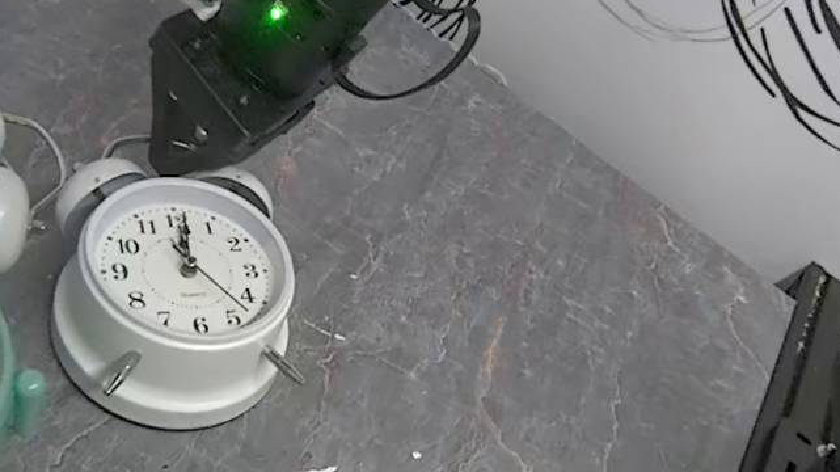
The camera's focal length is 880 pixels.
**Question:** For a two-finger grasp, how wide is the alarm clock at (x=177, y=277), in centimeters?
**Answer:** It measures about 11.2 centimeters.

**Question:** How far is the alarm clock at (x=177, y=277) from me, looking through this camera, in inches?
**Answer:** I'd say 16.6 inches.

